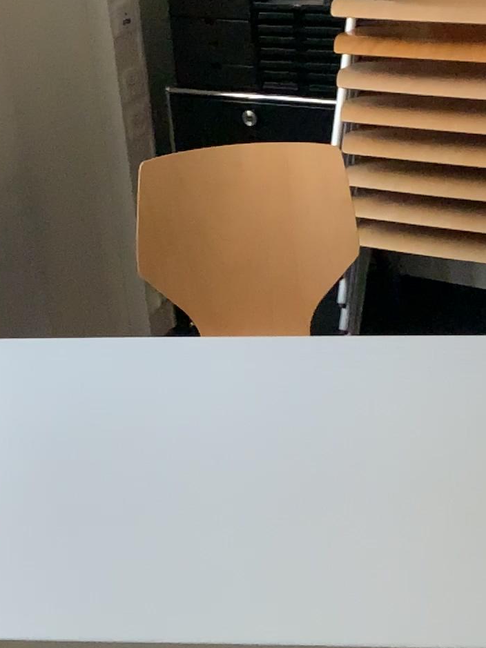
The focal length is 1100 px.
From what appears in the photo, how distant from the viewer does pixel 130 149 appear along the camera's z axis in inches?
117

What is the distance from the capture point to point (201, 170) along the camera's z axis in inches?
84.4

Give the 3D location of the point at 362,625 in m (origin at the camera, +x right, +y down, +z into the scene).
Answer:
(0.12, 0.29, 1.11)

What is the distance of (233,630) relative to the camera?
112cm

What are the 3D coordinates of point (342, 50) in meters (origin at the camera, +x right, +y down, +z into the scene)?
(0.21, -0.59, 2.35)

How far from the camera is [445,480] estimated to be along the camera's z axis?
1297mm

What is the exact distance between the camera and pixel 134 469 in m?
1.37

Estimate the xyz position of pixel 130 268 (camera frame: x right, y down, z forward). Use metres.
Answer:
(-0.32, -0.16, 3.18)

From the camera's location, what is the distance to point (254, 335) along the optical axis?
7.25 feet

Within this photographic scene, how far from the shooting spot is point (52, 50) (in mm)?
2691

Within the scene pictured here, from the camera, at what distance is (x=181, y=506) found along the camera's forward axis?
130 centimetres

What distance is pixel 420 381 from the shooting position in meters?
1.48
